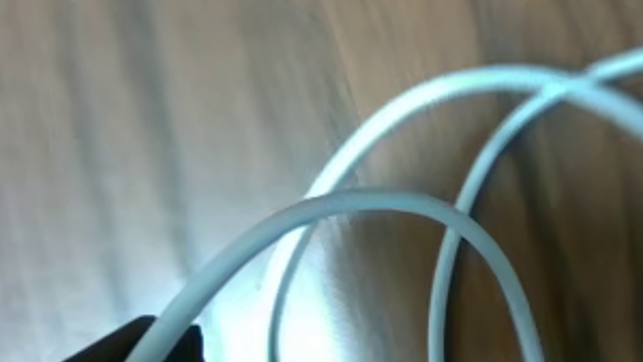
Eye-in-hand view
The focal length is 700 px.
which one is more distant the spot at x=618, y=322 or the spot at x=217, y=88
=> the spot at x=217, y=88
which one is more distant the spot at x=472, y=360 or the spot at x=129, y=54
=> the spot at x=129, y=54
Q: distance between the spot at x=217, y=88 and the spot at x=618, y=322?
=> roughly 91 millimetres
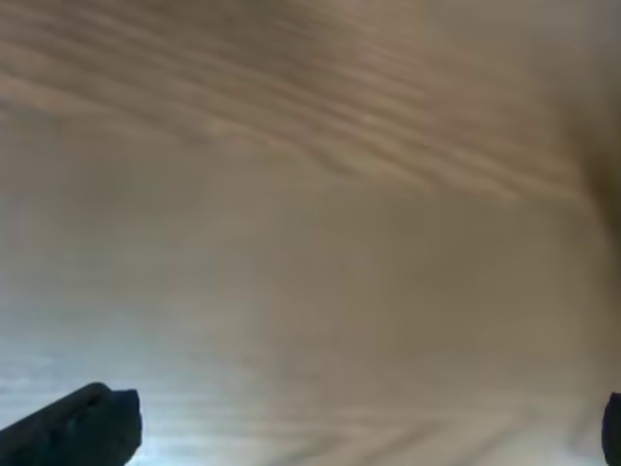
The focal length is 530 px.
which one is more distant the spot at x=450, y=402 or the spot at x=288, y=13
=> the spot at x=450, y=402
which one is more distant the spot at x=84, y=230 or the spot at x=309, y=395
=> the spot at x=309, y=395
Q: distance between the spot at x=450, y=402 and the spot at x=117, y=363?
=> roughly 239 millimetres
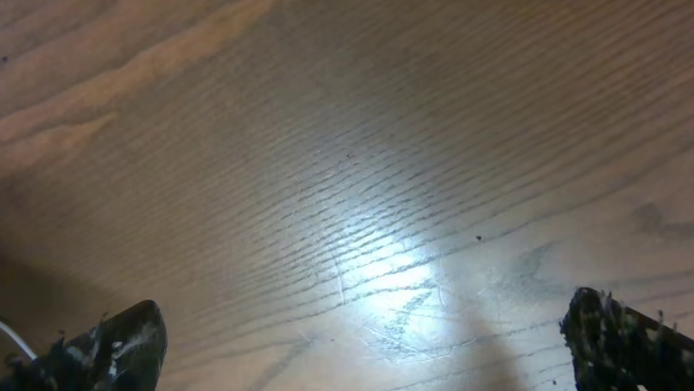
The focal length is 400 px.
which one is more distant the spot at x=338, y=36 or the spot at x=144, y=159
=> the spot at x=144, y=159
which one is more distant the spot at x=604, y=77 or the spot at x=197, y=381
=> the spot at x=197, y=381
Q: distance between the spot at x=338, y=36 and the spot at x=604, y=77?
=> roughly 137 millimetres
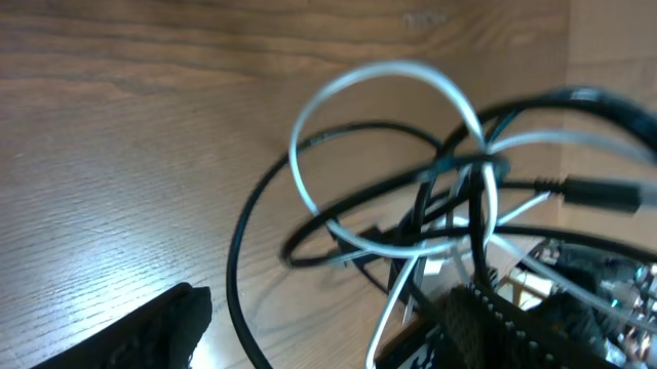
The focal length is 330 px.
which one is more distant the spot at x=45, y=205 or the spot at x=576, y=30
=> the spot at x=576, y=30
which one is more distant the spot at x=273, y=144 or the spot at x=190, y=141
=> the spot at x=273, y=144
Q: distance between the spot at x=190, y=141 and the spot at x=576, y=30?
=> roughly 815 millimetres
